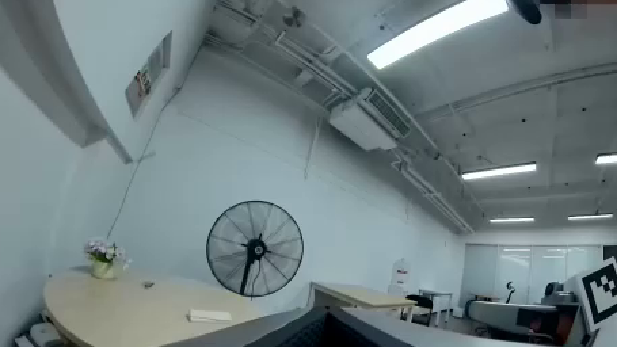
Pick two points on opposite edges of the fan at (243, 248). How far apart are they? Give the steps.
True size ≈ 81.3 cm
Edge pixels: (206, 248), (303, 248)
Apparent size = 303 - 206 = 97 px
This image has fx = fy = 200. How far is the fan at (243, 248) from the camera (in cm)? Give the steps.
Distance from the camera = focal length × true size / apparent size = 200 × 81.3 / 97 = 167.6 cm
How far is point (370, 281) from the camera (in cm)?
341.6
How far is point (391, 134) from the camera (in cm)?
283.7
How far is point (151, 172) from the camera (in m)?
1.65
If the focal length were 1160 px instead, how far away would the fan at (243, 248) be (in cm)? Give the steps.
Distance from the camera = focal length × true size / apparent size = 1160 × 81.3 / 97 = 972.2 cm
